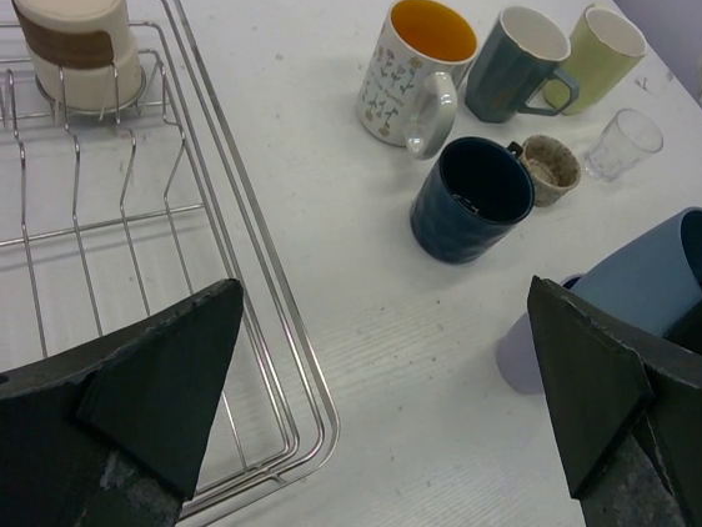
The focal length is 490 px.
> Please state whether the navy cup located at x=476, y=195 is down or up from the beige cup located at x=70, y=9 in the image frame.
down
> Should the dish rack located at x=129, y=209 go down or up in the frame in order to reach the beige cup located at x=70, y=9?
up
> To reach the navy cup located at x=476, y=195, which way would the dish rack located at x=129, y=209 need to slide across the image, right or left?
right
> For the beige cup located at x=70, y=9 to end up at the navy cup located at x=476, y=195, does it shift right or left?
right
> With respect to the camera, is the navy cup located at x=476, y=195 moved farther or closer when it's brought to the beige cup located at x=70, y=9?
closer
